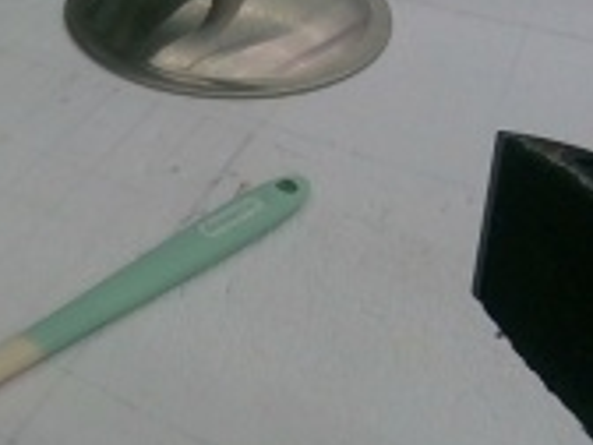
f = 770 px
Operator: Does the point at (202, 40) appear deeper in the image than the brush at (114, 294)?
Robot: yes
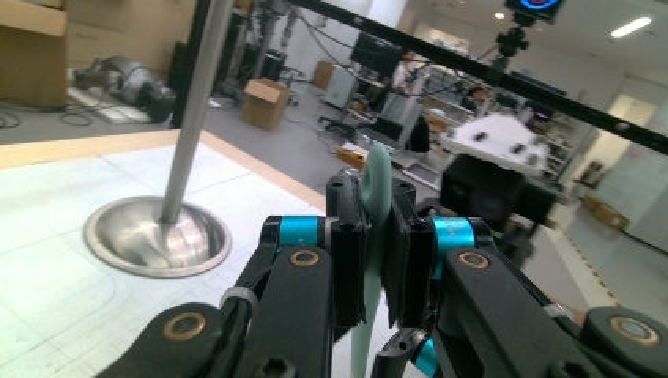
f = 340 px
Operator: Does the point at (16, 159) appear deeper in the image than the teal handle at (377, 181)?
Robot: yes
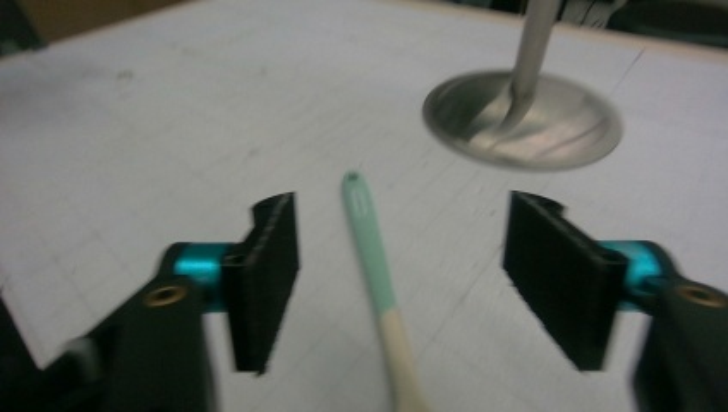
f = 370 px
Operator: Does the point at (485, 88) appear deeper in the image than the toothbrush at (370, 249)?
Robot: yes
